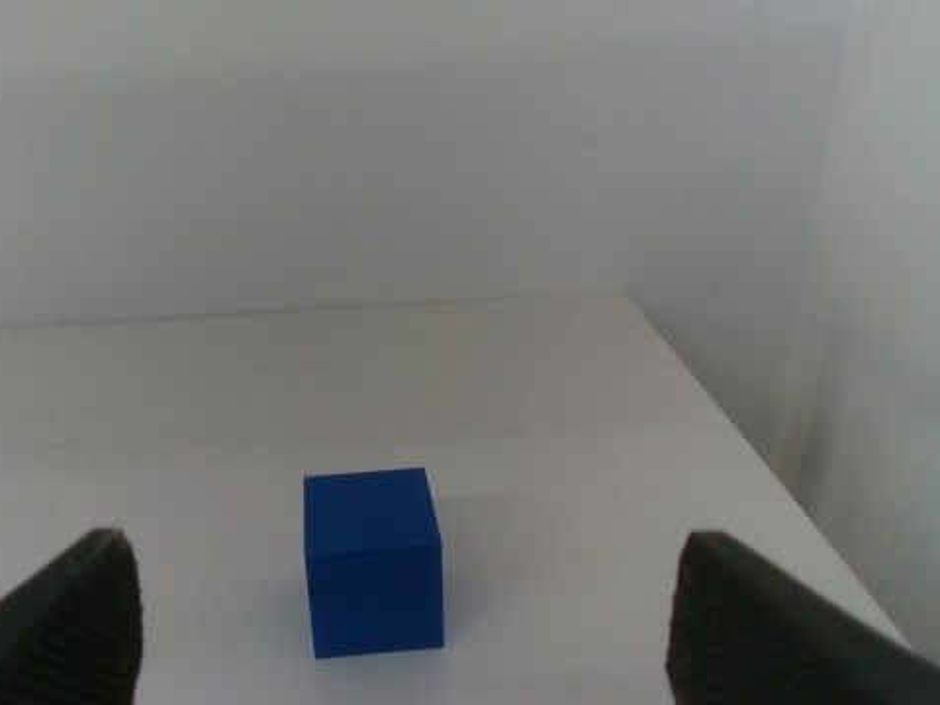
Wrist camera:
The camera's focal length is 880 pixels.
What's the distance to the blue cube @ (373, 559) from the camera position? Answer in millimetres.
314 millimetres.
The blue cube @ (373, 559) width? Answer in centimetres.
Around 4.9 centimetres across.
